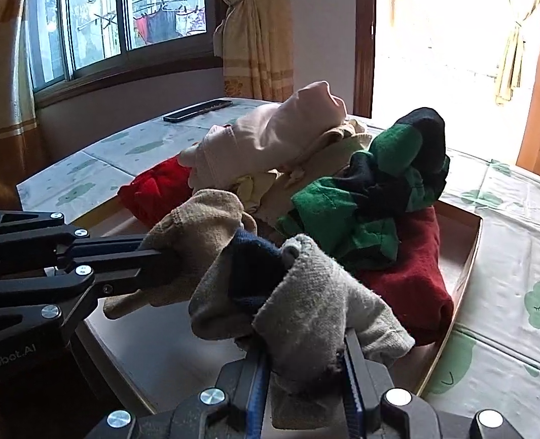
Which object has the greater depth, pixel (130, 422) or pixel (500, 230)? Between pixel (130, 422) and pixel (500, 230), the one lying at greater depth is pixel (500, 230).
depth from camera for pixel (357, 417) Measured from the camera, pixel (357, 417) is 65 millimetres away.
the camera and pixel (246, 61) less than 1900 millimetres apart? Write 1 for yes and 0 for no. 1
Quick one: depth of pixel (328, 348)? The depth of pixel (328, 348) is 91 millimetres.
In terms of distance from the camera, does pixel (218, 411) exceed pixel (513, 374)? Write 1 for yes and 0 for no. 0
